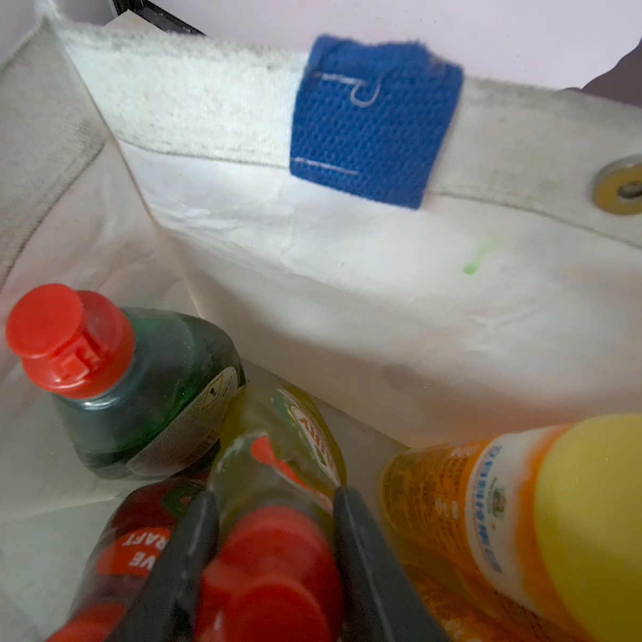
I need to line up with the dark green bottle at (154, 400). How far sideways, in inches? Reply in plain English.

The off-center distance of the dark green bottle at (154, 400) from the gripper centerline is 1.8 inches left.

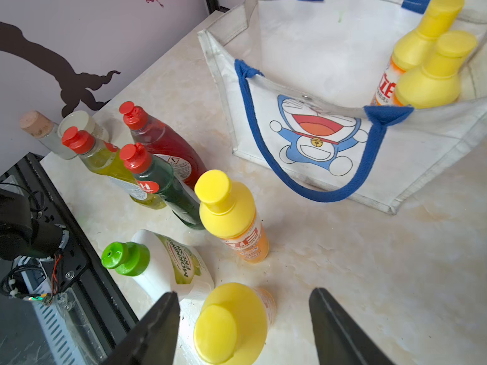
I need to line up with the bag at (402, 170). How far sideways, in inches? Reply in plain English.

The off-center distance of the bag at (402, 170) from the gripper centerline is 8.3 inches right.

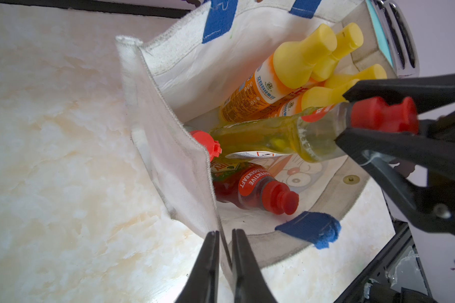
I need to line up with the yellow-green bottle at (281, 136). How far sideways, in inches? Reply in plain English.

The off-center distance of the yellow-green bottle at (281, 136) from the gripper centerline is 2.0 inches right.

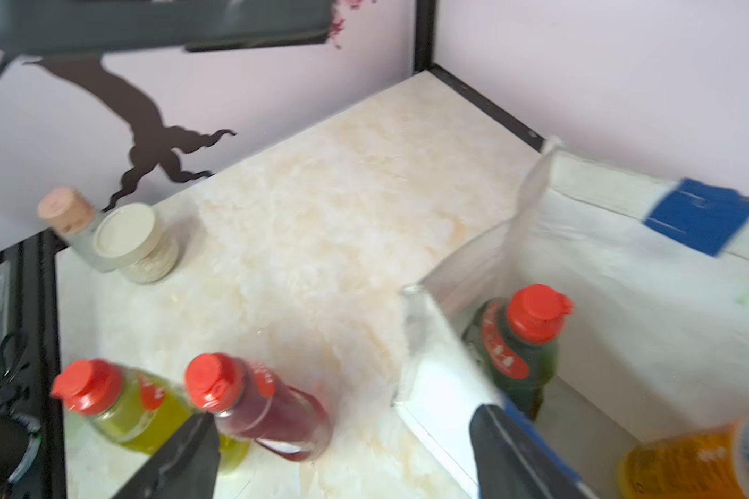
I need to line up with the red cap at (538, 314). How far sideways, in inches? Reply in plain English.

The off-center distance of the red cap at (538, 314) from the gripper centerline is 4.3 inches right.

